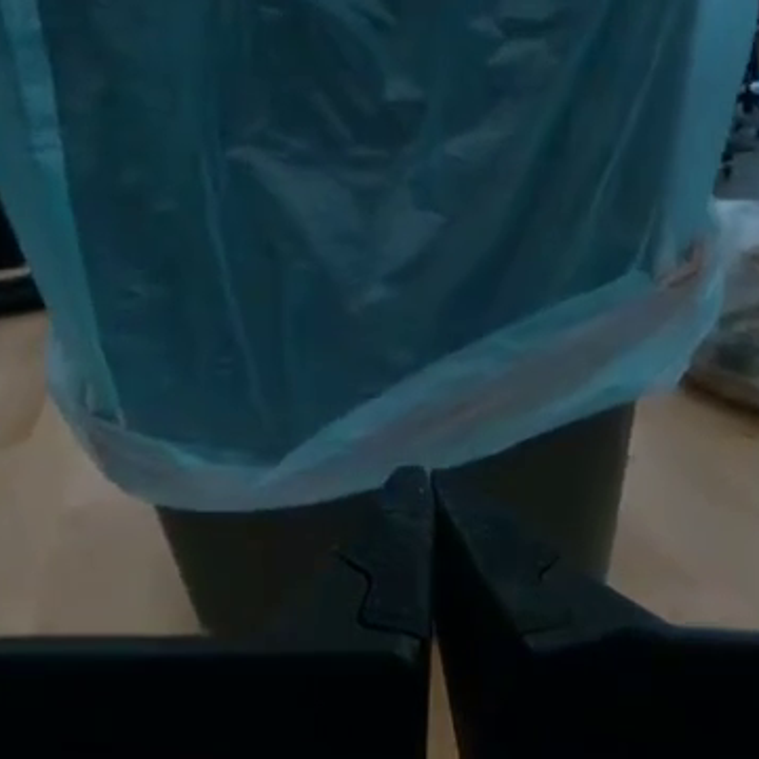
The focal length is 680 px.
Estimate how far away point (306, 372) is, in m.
0.211
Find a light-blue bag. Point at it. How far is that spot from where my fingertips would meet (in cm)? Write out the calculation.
Where the fingertips would meet: pixel (423, 496), depth ≈ 10.9 cm
Light-blue bag: pixel (355, 199), depth ≈ 18.8 cm
Forward = object depth - fingertip depth = 18.8 - 10.9 = 7.9 cm
Right of the fingertips ≈ -1.1 cm
Down from the fingertips ≈ -6.9 cm
Distance = √(forward² + right² + down²) = √(7.9² + (-1.1)² + (-6.9)²) = 10.5 cm
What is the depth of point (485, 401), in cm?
21.7
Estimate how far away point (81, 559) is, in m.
0.342
